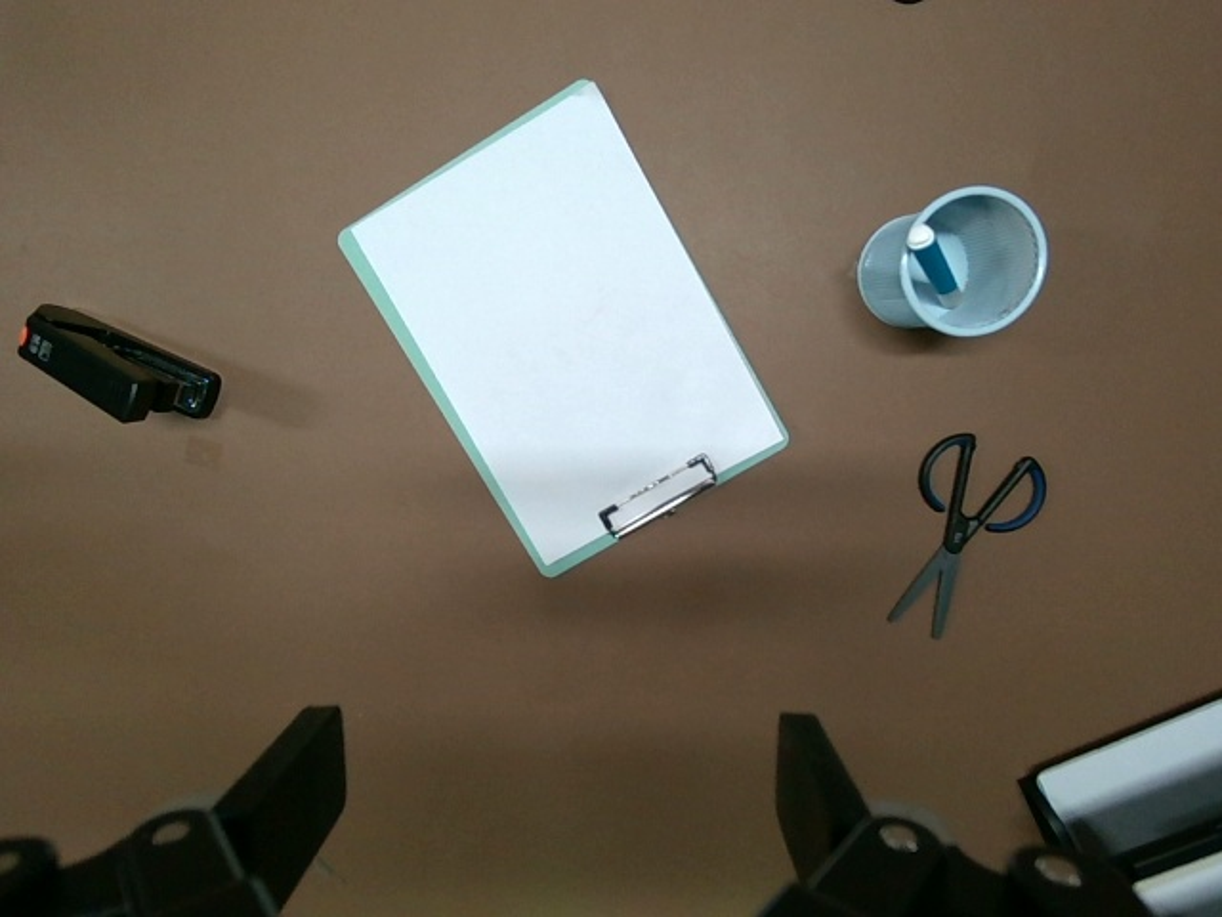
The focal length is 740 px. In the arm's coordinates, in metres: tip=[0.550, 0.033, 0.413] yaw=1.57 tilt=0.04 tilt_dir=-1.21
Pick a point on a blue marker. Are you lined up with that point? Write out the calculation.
Blue marker: pixel (927, 260)
Going straight down, the gripper lands at: (616, 469)
Gap right in the image: about 0.199 m
Gap up in the image: about 0.143 m
Image right, in the arm's axes = (cos(yaw), sin(yaw)) = (cos(1.57), sin(1.57)) = (0.001, 1.000)
Image up, in the arm's axes = (-sin(yaw), cos(yaw)) = (-1.000, 0.001)
Move = gap right * image right + gap up * image up = 0.199 * (0.001, 1.000) + 0.143 * (-1.000, 0.001) = (-0.143, 0.199) m
New position = tip + move = (0.550, 0.033) + (-0.143, 0.199) = (0.407, 0.232) m
Distance to move = sqrt((-0.143)^2 + 0.199^2) = 0.245 m
Lined up (within 0.02 m)? 0.245 >= 0.02, so no
